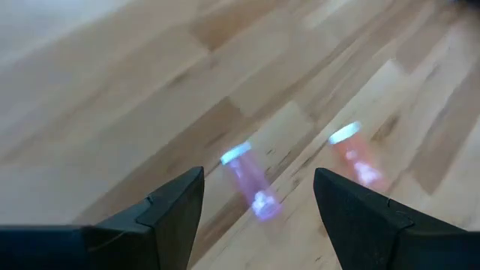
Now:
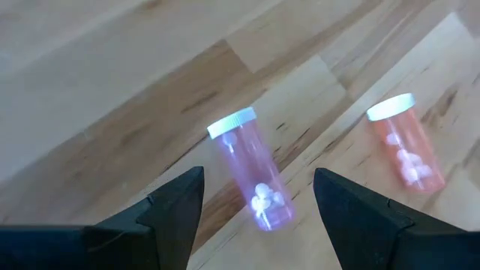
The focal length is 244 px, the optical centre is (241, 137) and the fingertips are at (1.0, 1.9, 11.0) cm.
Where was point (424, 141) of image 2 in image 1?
[374, 154]
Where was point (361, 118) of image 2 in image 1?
[326, 141]
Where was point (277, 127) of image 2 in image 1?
[267, 153]
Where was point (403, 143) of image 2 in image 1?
[358, 157]
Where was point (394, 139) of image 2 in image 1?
[352, 154]
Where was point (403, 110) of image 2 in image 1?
[357, 133]
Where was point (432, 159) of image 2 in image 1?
[381, 166]
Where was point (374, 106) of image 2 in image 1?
[336, 132]
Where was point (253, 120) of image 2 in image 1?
[250, 149]
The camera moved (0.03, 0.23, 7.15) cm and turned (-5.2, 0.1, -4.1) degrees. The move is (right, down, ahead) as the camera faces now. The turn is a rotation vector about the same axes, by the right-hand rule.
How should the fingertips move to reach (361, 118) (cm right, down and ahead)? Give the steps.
Same point in image 1: (326, 141)
Lens distortion: small
Corrected for the turn = (326, 141) rotated by (5.2, -0.1, 4.1) degrees = (326, 125)
Disparity in x = 326 - 361 = -35 px
Pixels from centre = 326 - 241 = 85 px
Depth = (focal length · move right - pixels from centre · move ahead) / disparity = (244 · 0.03 - 85 · 7.15) / (-35) = (7.32 - 607.75) / (-35) = -600.43 / (-35) = 17.2 cm
Right of the camera = (x - centre x) · depth / focal length = (361 - 241) · 17.2 / 244 = 8.5 cm
Down from the camera = (y - centre y) · depth / focal length = (118 - 137) · 17.2 / 244 = -1.3 cm
From the fingertips = (right, down, depth) - fingertips = (8.5, -1.3, 17.2) - (1.0, 1.9, 11.0) = (7.5, -3.2, 6.2) cm
Between the fingers? no
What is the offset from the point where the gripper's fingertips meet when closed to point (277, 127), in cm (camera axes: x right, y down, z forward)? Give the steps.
Same point in image 1: (267, 153)
Lens distortion: small
Corrected for the turn = (267, 153) rotated by (5.2, -0.1, 4.1) degrees = (266, 133)
Disparity in x = 266 - 277 = -11 px
Pixels from centre = 266 - 241 = 25 px
Depth = (focal length · move right - pixels from centre · move ahead) / disparity = (244 · 0.03 - 25 · 7.15) / (-11) = (7.32 - 178.75) / (-11) = -171.43 / (-11) = 15.6 cm
Right of the camera = (x - centre x) · depth / focal length = (277 - 241) · 15.6 / 244 = 2.3 cm
Down from the camera = (y - centre y) · depth / focal length = (127 - 137) · 15.6 / 244 = -0.6 cm
From the fingertips = (right, down, depth) - fingertips = (2.3, -0.6, 15.6) - (1.0, 1.9, 11.0) = (1.3, -2.5, 4.6) cm
Between the fingers? no
